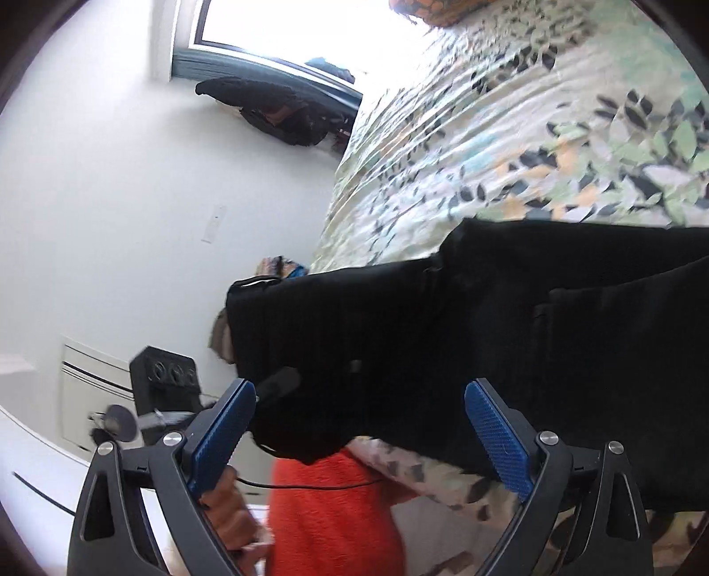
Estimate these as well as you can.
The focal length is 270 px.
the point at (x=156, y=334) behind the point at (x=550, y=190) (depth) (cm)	135
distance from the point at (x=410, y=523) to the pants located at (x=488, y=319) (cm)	23
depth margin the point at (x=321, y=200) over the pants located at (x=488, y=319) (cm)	207
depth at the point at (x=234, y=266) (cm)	188
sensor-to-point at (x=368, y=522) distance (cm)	26
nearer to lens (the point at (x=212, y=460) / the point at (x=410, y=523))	point at (x=212, y=460)
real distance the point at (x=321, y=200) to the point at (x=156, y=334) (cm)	174
